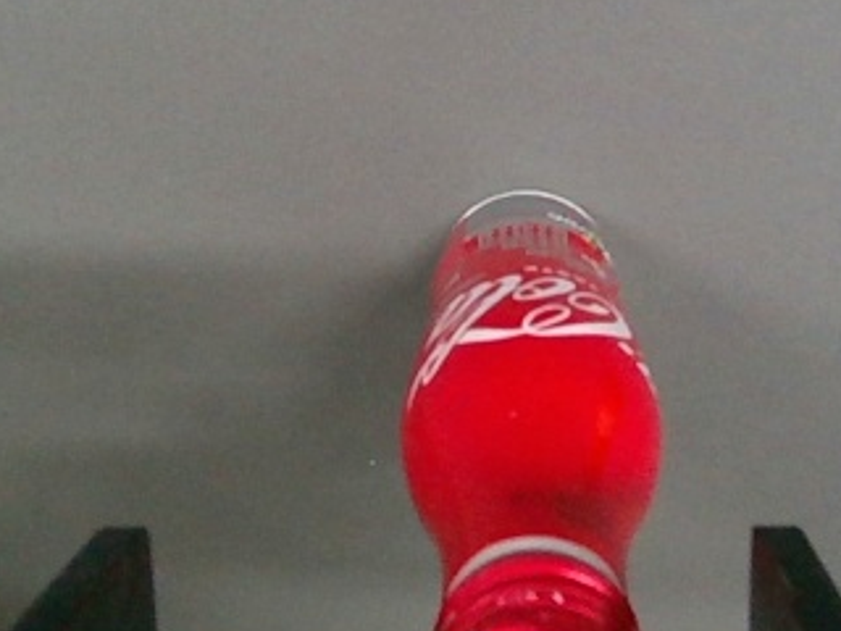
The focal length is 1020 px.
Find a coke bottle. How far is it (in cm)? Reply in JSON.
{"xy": [532, 487], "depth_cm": 16.8}
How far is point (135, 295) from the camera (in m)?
0.303
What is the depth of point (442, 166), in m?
0.297
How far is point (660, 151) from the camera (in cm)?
29.8
